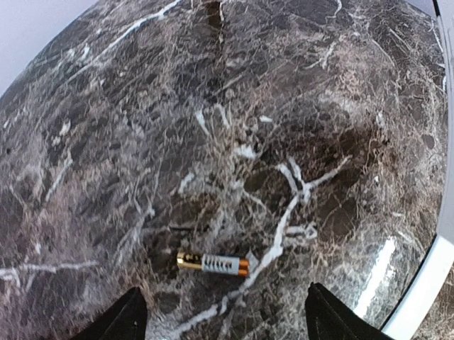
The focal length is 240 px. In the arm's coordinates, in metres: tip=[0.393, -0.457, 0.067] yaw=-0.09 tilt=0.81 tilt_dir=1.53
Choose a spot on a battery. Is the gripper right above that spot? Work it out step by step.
Battery: at (213, 263)
Going straight down, the gripper lands at: (230, 289)
Gap right in the picture ≈ -0.010 m
Gap up in the picture ≈ 0.016 m
Picture right, in the arm's axes = (cos(yaw), sin(yaw)) = (cos(-0.09), sin(-0.09)) = (0.996, -0.090)
Picture up, in the arm's axes = (-sin(yaw), cos(yaw)) = (0.090, 0.996)
Move = gap right × picture right + gap up × picture up = -0.010 × (0.996, -0.090) + 0.016 × (0.090, 0.996) = (-0.009, 0.017) m
Goal = tip + move = (0.393, -0.457) + (-0.009, 0.017) = (0.384, -0.440) m
Length of the move = √((-0.009)² + 0.017²) = 0.019 m
Lined up (within 0.02 m)? 0.019 < 0.02, so yes
